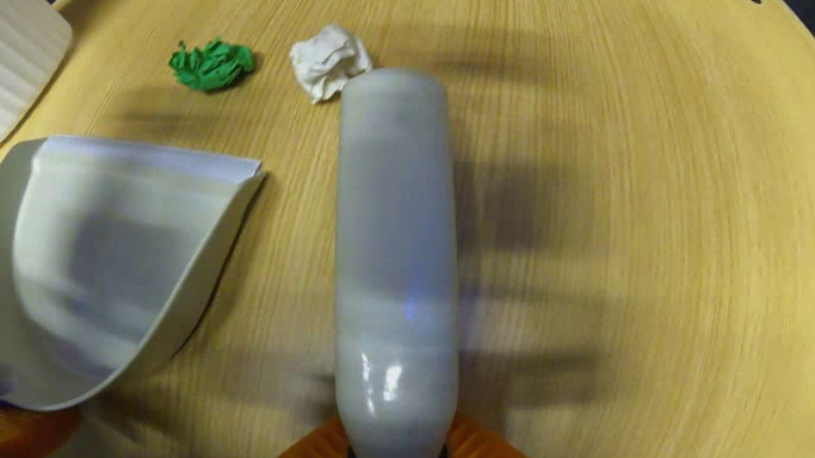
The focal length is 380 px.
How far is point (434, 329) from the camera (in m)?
0.10
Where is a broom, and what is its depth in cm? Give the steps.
Position in the image: (393, 253)
Endpoints: (337, 362), (459, 363)
Apparent size = √((459 - 337)² + (363 - 362)²) = 122 px
Actual size ≈ 3.5 cm
Distance = focal length × actual size / apparent size = 380 × 3.5 / 122 = 10.9 cm
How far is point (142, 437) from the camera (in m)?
0.15
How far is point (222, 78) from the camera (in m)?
0.18
